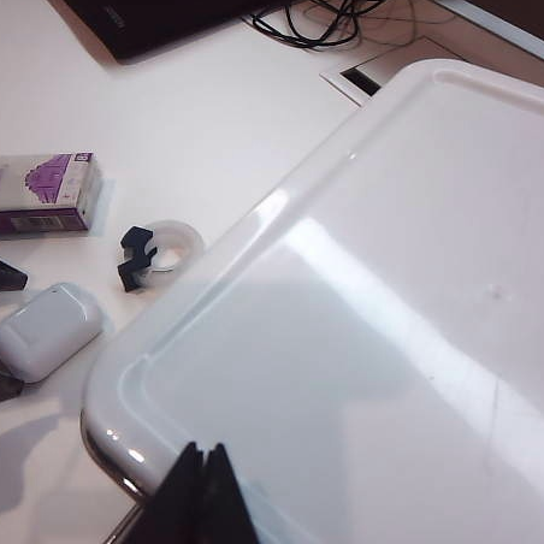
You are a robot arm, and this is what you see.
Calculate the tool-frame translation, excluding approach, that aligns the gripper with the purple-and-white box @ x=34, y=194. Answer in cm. Left by 14.3 cm, then down by 7.3 cm.
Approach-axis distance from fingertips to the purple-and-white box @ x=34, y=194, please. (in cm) 26.0 cm.
